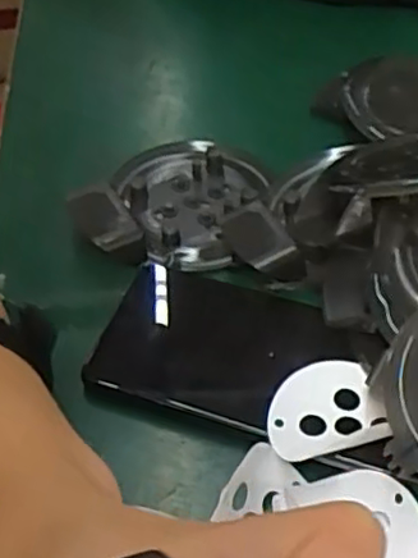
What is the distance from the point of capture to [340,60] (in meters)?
0.458

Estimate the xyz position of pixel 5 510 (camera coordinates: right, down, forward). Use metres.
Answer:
(-0.052, 0.059, 0.186)

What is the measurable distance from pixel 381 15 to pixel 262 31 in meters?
0.080

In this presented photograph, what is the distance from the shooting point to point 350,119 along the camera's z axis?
40.8 centimetres

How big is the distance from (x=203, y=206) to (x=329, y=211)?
0.072 metres

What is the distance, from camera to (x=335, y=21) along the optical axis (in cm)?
49.9

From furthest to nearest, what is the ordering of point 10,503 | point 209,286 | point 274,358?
point 209,286
point 274,358
point 10,503

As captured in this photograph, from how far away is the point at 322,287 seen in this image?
0.338m

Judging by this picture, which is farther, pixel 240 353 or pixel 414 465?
pixel 240 353

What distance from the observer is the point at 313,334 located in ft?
1.048

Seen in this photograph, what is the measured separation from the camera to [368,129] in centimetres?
39.6

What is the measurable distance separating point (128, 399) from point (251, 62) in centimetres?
27.2

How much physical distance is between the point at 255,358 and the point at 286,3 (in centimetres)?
29.0

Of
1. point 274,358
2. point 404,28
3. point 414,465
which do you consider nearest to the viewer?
point 414,465

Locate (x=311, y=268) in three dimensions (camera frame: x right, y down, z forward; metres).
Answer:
(0.046, -0.005, 0.340)

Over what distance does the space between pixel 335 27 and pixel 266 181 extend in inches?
6.07

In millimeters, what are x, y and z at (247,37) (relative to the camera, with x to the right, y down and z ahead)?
(25, -153, 498)

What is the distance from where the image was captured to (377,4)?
508 millimetres

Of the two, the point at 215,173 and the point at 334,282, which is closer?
the point at 334,282

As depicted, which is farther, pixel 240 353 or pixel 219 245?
pixel 219 245

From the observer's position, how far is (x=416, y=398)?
0.266 metres

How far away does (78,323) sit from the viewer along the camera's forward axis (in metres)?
0.340
